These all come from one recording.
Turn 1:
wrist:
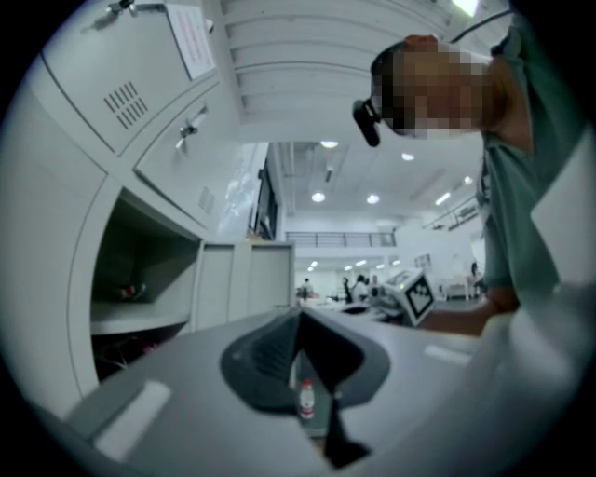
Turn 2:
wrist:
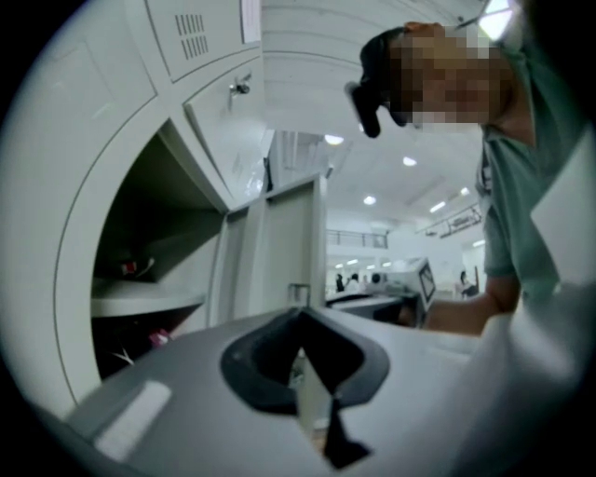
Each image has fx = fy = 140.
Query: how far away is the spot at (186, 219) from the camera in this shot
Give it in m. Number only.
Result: 0.33
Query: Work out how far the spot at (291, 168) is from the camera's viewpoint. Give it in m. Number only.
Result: 4.51
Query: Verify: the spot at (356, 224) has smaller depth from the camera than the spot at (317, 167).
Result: no
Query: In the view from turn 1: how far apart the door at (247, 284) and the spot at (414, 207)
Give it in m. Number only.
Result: 8.34
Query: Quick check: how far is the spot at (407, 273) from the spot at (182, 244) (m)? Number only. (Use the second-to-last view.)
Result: 0.57
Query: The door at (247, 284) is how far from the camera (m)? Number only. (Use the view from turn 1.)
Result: 0.31
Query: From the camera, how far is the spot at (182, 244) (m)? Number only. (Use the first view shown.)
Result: 0.36
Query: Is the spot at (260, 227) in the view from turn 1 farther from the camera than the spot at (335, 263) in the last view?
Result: no
